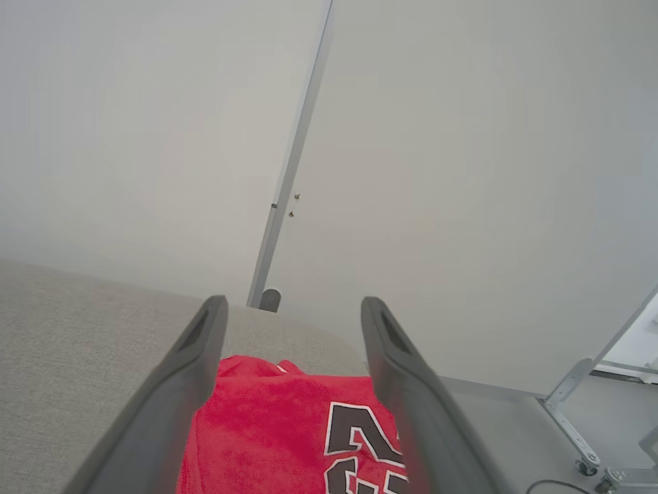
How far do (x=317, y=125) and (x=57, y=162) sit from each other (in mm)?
456

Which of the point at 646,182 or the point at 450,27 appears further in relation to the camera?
the point at 646,182

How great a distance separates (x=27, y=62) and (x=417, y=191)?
28.33 inches

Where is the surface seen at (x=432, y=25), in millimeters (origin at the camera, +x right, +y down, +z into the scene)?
(177, -383, 601)

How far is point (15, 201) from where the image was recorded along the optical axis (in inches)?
20.57

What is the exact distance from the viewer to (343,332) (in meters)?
0.883

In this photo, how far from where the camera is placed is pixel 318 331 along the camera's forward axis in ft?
1.705

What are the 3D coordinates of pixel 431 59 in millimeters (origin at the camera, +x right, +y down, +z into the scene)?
(182, -336, 627)

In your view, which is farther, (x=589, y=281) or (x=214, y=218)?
(x=589, y=281)

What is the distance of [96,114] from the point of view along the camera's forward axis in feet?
1.644

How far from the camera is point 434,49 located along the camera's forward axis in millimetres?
620

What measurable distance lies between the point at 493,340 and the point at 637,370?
104.1 cm

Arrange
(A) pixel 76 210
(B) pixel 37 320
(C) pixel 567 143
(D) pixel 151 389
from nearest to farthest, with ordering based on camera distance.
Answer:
(D) pixel 151 389
(B) pixel 37 320
(A) pixel 76 210
(C) pixel 567 143

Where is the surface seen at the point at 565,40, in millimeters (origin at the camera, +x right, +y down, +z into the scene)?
(440, -384, 664)

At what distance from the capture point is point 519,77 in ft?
2.222

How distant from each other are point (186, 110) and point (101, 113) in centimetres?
13.5

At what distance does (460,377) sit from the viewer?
1010 mm

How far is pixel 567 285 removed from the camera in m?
0.930

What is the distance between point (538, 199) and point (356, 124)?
0.455 m

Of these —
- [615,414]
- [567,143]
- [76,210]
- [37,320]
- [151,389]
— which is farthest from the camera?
[615,414]

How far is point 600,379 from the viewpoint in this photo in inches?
55.95

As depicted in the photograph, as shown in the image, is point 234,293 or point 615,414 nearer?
point 234,293

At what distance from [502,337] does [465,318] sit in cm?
14.4
